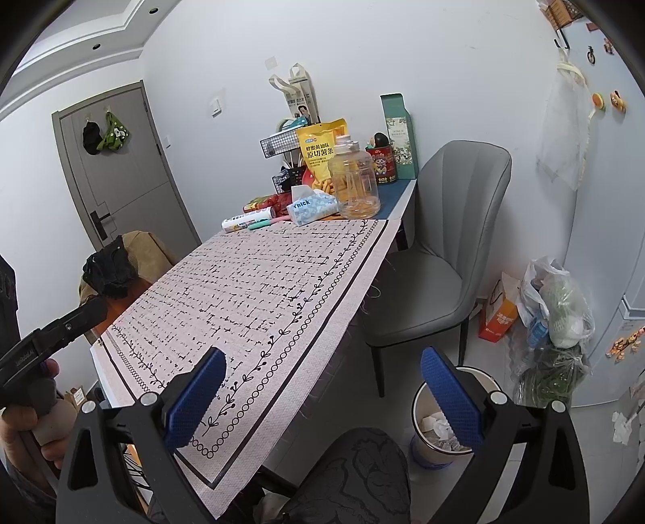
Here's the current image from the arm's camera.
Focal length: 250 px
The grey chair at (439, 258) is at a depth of 91.2 centimeters.
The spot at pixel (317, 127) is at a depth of 72.2 centimeters.
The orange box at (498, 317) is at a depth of 88.8 centimeters.
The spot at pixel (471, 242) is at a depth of 62.3 centimeters.
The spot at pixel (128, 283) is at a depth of 79.4 centimeters.
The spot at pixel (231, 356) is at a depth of 35.7 centimeters.
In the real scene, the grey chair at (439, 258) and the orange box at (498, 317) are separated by 40.2 centimeters, point to point.
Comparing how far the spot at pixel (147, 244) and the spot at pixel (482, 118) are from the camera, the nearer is the spot at pixel (482, 118).
